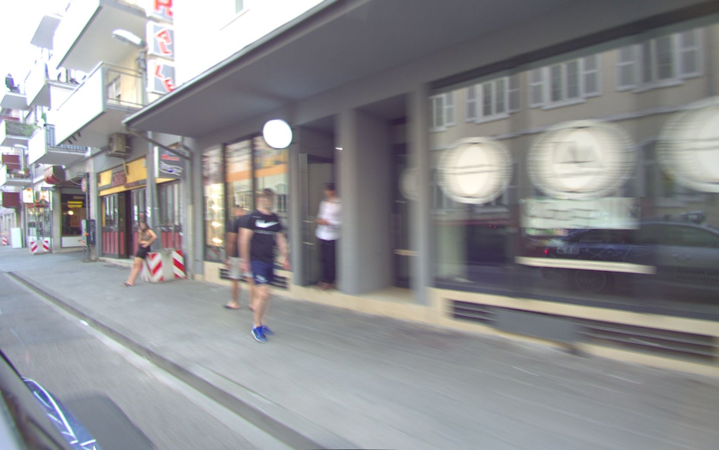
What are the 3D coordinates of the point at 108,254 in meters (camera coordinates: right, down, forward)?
(-9.94, 1.19, 15.12)

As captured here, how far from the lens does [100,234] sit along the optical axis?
15.8m

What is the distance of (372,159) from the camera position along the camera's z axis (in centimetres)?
613

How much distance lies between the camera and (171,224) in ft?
35.3

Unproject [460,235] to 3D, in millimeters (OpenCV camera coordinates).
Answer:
(1621, 178, 5667)

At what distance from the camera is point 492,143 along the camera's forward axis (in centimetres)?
444

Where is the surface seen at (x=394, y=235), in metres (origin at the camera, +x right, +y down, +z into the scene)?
(0.72, 0.20, 6.59)

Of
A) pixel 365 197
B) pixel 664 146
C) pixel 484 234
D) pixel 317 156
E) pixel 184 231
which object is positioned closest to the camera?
pixel 664 146

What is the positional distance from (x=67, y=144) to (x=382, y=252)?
13850 millimetres

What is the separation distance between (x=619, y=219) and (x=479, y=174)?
148cm

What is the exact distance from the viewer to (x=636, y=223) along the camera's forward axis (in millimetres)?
3582

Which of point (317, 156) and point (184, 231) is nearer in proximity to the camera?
point (317, 156)

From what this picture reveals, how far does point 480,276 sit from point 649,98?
7.75 feet

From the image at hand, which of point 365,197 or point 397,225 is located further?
point 397,225

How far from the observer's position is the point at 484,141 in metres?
4.46

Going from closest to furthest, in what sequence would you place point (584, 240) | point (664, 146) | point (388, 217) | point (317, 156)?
point (664, 146), point (388, 217), point (317, 156), point (584, 240)

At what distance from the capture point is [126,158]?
1282 cm

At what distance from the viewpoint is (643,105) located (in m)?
3.34

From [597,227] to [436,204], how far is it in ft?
5.98

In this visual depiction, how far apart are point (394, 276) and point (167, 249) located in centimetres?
778

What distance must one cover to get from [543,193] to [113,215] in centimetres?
1719

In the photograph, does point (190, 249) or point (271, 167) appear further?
point (190, 249)

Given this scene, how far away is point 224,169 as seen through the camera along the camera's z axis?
847cm
